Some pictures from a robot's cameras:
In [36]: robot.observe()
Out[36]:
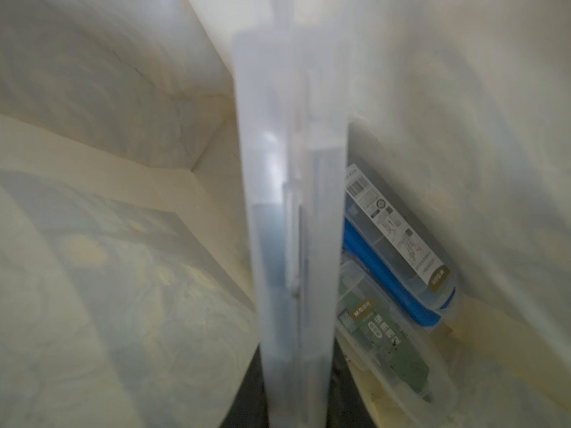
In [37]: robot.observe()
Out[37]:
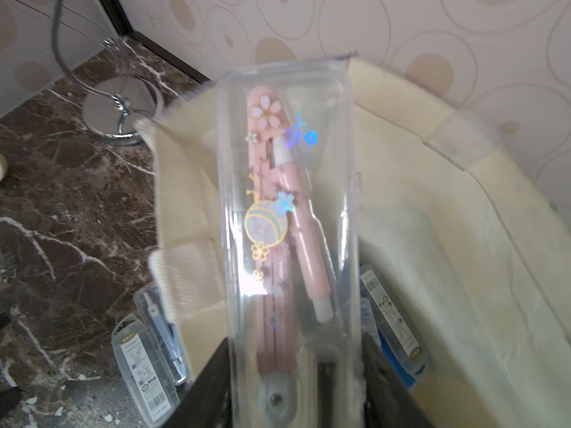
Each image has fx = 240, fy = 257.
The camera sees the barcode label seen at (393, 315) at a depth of twelve inches.
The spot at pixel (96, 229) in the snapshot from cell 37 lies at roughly sixteen inches from the camera.
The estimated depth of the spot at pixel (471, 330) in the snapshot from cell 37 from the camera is eight inches.
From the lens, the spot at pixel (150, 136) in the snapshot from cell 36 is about nine inches away.
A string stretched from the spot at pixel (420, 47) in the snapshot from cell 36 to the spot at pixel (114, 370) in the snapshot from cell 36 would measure six inches.
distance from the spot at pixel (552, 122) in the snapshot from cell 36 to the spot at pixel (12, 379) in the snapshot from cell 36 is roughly seven inches
